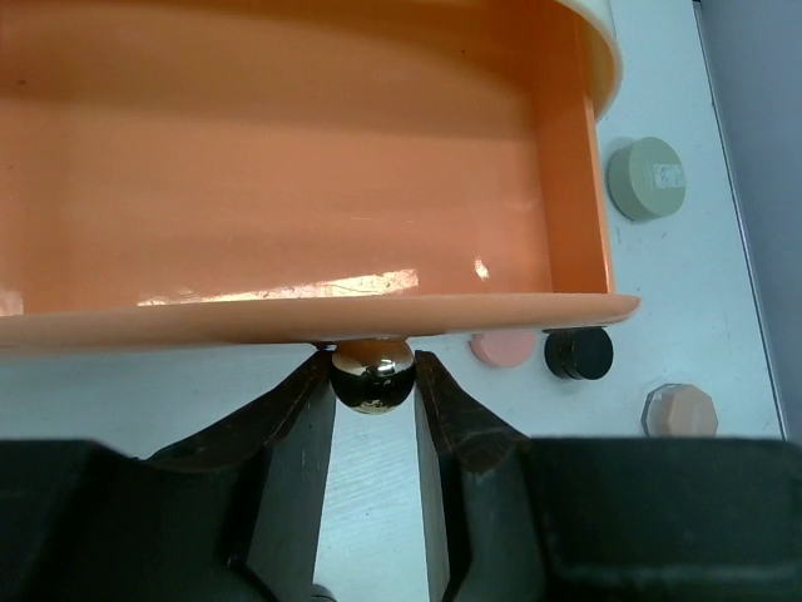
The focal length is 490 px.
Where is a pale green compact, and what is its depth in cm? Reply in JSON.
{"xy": [647, 184], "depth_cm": 44.7}
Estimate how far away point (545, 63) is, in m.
0.182
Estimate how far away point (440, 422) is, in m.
0.092
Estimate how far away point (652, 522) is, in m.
0.032
